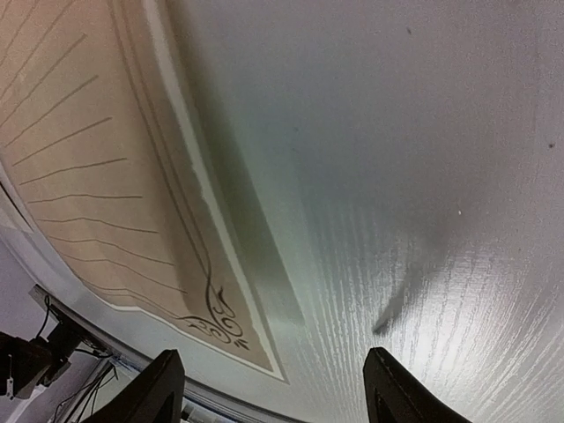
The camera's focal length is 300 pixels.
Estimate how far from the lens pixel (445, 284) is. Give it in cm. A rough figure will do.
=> I'd estimate 7 cm.
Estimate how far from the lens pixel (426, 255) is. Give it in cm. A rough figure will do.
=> I'd estimate 6 cm.
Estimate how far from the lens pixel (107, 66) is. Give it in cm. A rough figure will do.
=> I'd estimate 7 cm.
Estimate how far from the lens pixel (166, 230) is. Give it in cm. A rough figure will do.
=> I'd estimate 10 cm.
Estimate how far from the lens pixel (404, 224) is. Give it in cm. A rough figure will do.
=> I'd estimate 6 cm.
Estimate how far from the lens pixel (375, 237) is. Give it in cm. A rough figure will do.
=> I'd estimate 7 cm.
